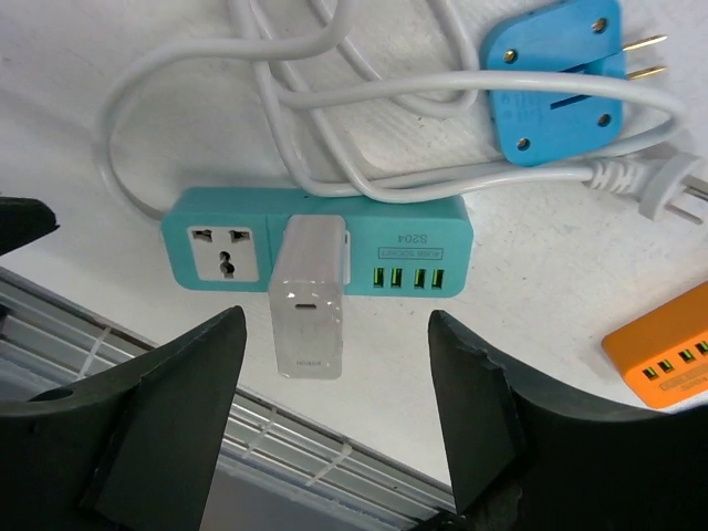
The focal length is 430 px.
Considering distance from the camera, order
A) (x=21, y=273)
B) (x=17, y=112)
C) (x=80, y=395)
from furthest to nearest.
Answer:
(x=21, y=273)
(x=17, y=112)
(x=80, y=395)

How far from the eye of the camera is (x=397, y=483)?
401 mm

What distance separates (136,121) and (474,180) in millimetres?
174

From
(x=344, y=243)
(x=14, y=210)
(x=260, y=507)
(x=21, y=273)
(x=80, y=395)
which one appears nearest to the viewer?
(x=80, y=395)

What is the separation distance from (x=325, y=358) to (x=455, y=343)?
8.5 cm

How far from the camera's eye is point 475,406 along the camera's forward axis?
98 millimetres

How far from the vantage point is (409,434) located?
0.356 metres

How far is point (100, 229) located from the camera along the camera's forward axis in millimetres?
258

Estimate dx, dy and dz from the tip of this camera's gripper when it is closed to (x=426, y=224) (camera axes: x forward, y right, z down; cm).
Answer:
(6.3, 4.2, -4.0)

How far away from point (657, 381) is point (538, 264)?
0.349ft

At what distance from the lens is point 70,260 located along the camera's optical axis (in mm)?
272

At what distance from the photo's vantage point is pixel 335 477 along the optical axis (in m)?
0.400

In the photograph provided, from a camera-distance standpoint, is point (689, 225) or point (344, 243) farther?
point (689, 225)

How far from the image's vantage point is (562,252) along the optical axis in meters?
0.252

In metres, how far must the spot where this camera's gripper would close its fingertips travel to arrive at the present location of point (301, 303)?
0.027

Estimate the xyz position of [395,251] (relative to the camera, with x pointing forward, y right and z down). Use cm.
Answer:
(22.2, 2.1, -1.0)

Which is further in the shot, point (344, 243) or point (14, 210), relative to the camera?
point (344, 243)

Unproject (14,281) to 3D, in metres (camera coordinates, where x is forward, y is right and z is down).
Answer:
(0.288, -0.229, 0.006)

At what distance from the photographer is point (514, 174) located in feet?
0.681

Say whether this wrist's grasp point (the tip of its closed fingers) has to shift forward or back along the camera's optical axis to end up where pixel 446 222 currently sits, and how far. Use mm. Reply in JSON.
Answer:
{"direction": "forward", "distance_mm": 62}

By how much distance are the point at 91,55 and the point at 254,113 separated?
0.263 ft

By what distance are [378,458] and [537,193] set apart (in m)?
0.267

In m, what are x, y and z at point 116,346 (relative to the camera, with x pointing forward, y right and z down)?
(0.320, -0.177, 0.056)

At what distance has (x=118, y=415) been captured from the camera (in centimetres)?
7.0

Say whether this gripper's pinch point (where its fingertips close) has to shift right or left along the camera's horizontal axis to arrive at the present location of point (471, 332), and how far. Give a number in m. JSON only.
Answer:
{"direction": "right", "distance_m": 0.040}

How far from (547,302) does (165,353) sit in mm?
240
